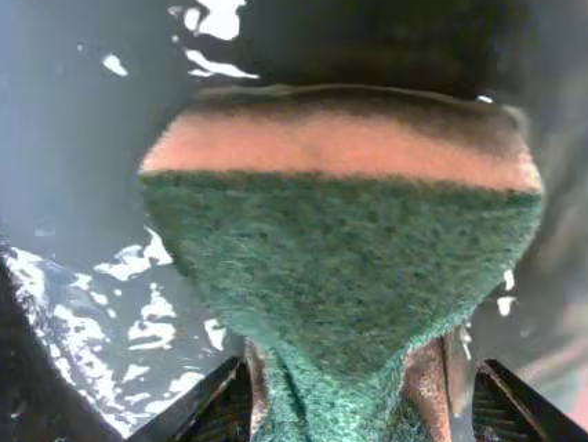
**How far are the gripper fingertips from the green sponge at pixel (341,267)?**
about 0.036 meters

